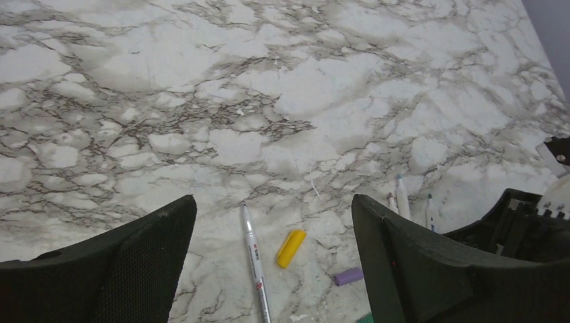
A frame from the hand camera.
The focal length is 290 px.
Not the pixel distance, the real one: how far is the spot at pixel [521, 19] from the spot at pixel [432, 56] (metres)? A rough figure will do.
0.30 m

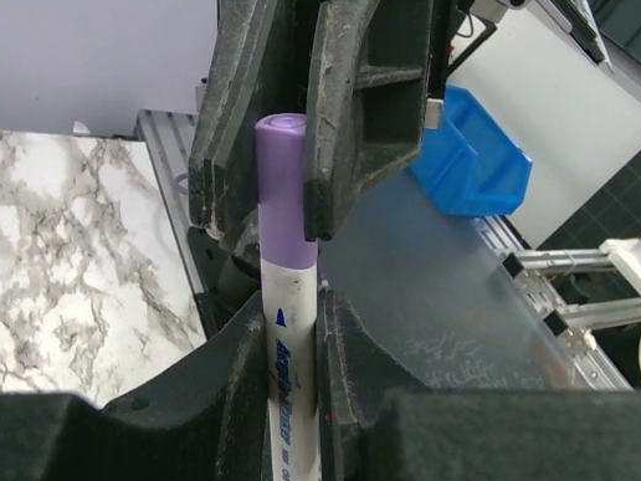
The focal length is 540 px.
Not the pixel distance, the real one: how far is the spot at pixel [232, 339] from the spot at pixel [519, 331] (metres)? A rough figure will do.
0.71 m

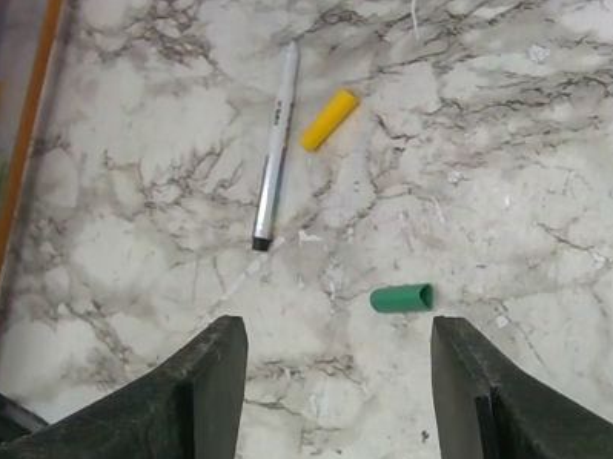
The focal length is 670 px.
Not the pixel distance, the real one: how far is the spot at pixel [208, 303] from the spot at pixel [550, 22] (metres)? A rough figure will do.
0.26 m

